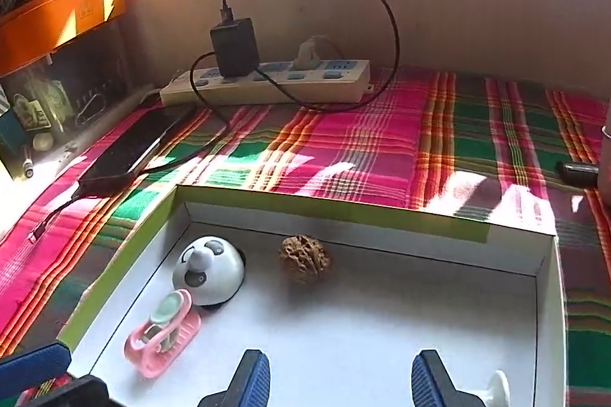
1. If the photo is revealed on screen with a downward wipe, which of the walnut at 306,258 or the pink clip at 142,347 shows up first?
the walnut
2. Would the box at 412,281 be left of centre in a horizontally flipped copy of this image?
yes
3. Is the x-value of the pink clip larger than that of the walnut in the image?
no
4. Would pulling the walnut toward the pink clip mean dragging it to the left in the image?
yes
